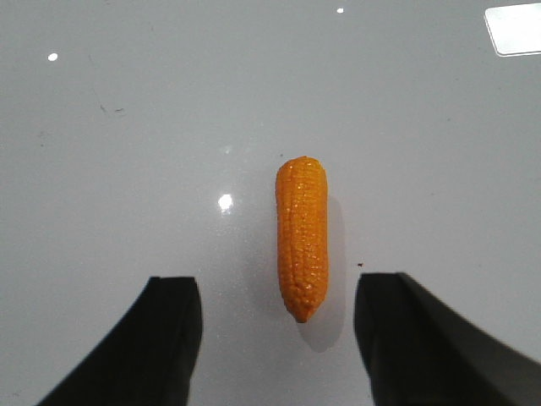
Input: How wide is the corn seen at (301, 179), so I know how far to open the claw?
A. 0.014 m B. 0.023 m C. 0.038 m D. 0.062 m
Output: C
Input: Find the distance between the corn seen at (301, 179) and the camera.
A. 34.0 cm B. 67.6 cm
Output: A
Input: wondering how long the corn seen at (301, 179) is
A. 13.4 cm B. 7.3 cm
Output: A
